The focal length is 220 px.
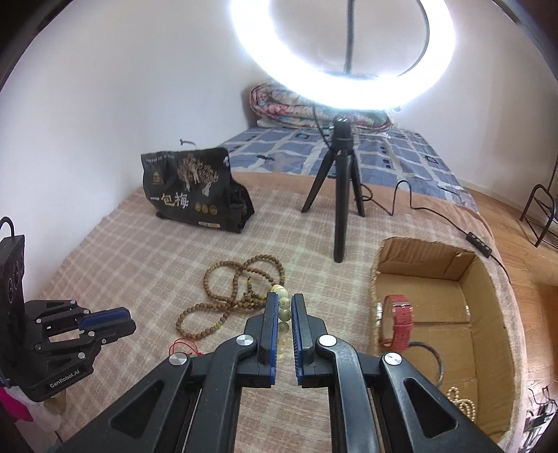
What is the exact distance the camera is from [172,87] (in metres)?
0.524

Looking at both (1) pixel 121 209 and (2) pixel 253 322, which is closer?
(2) pixel 253 322

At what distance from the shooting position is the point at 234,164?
633 millimetres

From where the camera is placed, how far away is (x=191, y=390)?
0.198 feet

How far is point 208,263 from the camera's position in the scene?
0.318m

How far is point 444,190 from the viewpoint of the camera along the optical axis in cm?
49.1

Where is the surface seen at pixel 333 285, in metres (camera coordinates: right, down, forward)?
(0.070, 0.058, 0.275)

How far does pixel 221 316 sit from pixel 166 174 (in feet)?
0.929

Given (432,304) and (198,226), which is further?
(198,226)

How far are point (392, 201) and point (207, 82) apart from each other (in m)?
0.833

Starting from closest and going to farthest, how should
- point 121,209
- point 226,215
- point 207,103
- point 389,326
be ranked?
point 389,326 → point 226,215 → point 121,209 → point 207,103

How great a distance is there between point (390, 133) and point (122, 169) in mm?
1256

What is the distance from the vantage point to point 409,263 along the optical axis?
25.8 centimetres

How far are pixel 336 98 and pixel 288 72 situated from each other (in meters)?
0.065

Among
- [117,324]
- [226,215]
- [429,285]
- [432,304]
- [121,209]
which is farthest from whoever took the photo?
[121,209]

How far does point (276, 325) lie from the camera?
0.091m

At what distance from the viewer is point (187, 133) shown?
0.687 meters

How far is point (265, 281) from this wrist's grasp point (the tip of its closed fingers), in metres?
0.161

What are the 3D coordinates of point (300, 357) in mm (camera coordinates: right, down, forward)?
(7, 43, 72)

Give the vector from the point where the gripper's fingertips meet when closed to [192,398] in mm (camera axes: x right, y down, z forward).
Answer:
(-34, 22, -70)

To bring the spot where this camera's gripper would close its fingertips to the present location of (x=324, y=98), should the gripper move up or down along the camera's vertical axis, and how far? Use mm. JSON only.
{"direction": "up", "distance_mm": 208}

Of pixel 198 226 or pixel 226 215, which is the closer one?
pixel 226 215

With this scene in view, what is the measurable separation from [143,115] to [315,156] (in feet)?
1.898

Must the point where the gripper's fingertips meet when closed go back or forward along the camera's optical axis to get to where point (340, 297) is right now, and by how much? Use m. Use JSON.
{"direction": "forward", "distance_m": 0.131}

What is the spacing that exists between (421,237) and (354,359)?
1.155ft

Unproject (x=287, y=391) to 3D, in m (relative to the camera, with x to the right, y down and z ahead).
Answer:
(0.007, 0.151, 0.178)

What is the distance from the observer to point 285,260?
0.315 meters
